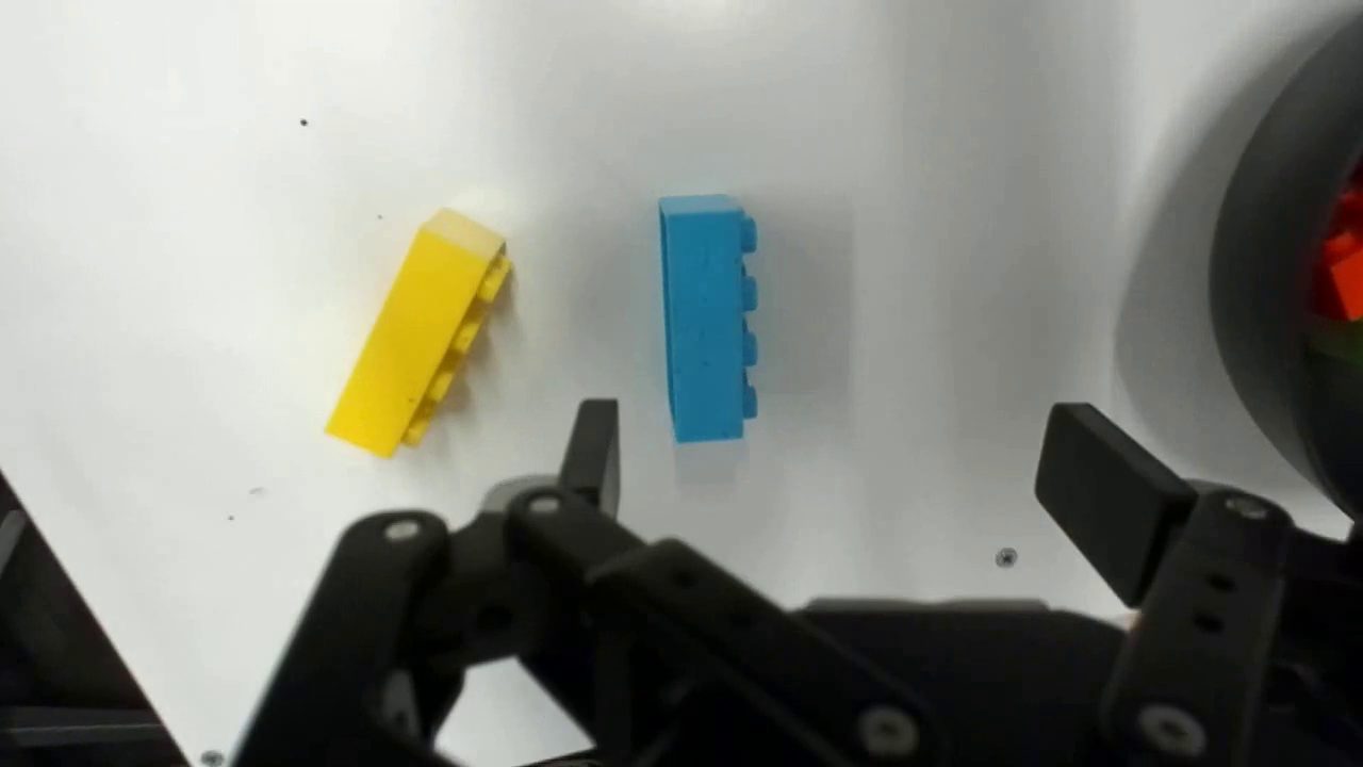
depth reading for the yellow block:
20 cm
